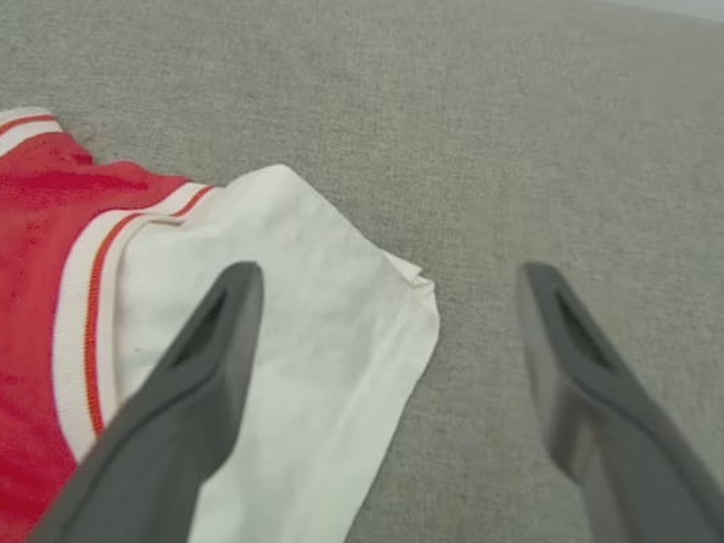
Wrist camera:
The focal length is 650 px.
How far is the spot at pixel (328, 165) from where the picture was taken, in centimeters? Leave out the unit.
26.6
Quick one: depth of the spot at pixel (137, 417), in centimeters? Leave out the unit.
7.8
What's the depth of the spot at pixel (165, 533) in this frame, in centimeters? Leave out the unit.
7.2
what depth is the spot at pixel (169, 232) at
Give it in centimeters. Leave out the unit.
19.8
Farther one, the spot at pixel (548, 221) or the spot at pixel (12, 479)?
spot at pixel (548, 221)
